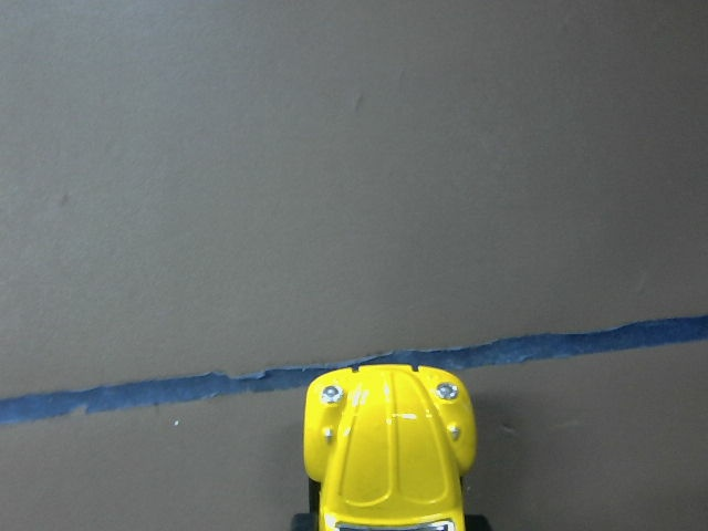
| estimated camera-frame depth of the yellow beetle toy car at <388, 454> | 0.14 metres |
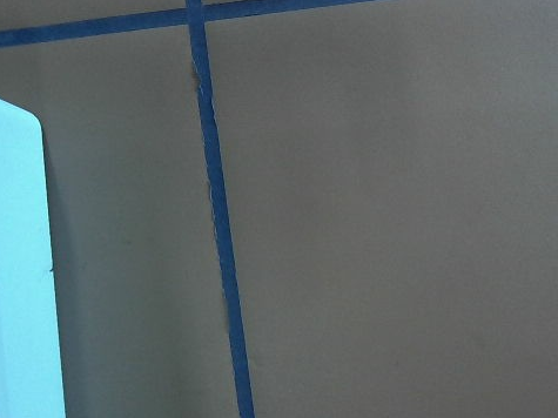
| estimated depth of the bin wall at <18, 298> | 0.30 metres |
